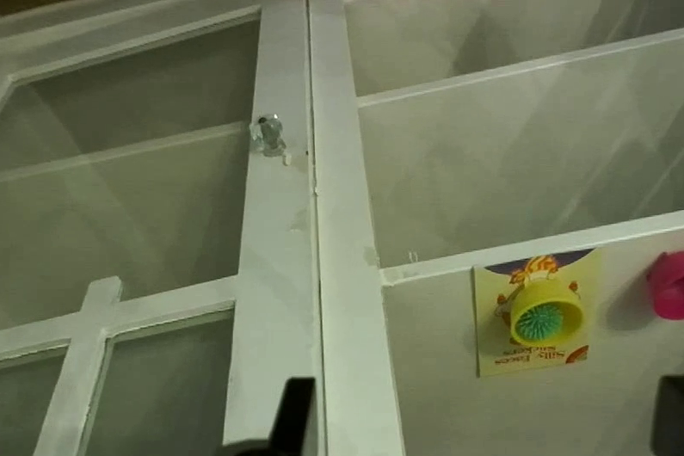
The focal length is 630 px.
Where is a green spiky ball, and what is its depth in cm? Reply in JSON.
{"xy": [541, 321], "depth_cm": 50.5}
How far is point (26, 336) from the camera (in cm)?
49.1
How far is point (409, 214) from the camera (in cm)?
81.4
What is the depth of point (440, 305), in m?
0.53
